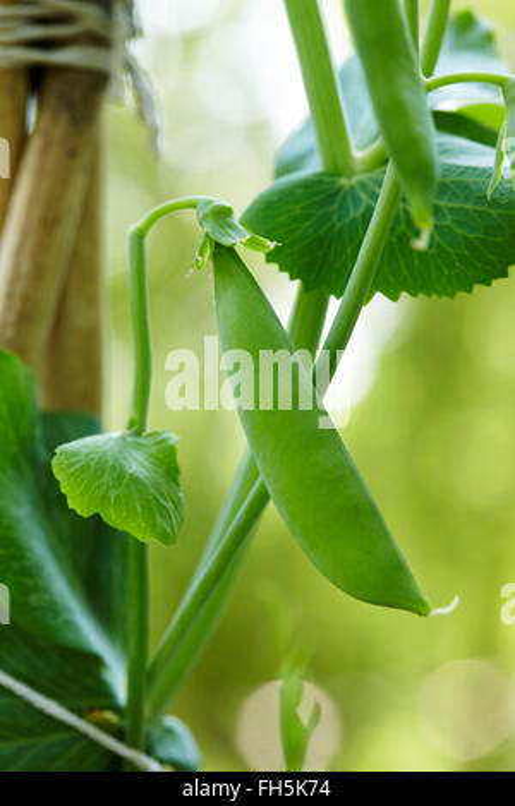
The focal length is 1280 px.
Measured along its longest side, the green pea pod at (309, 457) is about 0.065 m.
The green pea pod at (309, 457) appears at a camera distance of 0.212 m.
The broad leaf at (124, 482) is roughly 0.019 m across.
